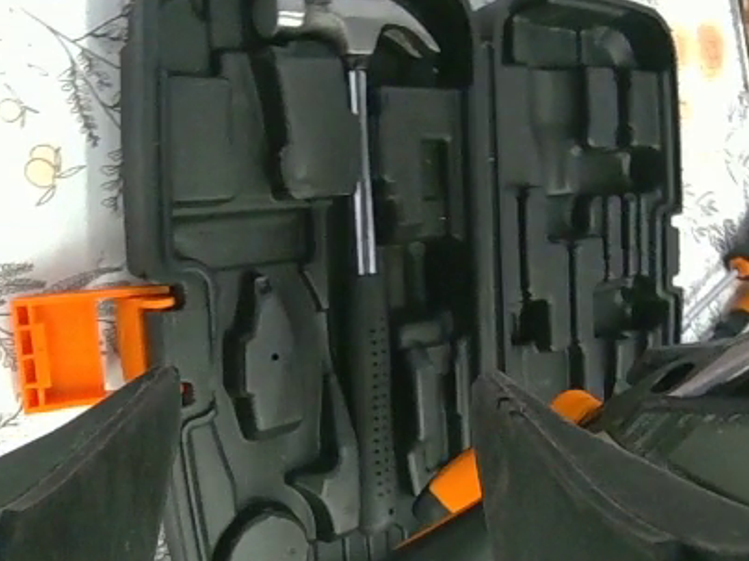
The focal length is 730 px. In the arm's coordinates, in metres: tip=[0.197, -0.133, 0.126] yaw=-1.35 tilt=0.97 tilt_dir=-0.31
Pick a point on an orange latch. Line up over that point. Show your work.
Orange latch: pixel (60, 352)
Where the gripper would land: (153, 338)
Gap right in the picture ≈ -0.021 m
Gap up in the picture ≈ -0.004 m
Picture right, in the arm's axes = (cos(yaw), sin(yaw)) = (cos(-1.35), sin(-1.35)) = (0.219, -0.976)
Picture up, in the arm's axes = (-sin(yaw), cos(yaw)) = (0.976, 0.219)
Move = gap right × picture right + gap up × picture up = -0.021 × (0.219, -0.976) + (-0.004) × (0.976, 0.219) = (-0.009, 0.020) m
New position = tip + move = (0.197, -0.133) + (-0.009, 0.020) = (0.188, -0.113) m
Distance to move = √((-0.009)² + 0.020²) = 0.022 m
Lined up before the move (within 0.02 m)? 0.022 ≥ 0.02, so no
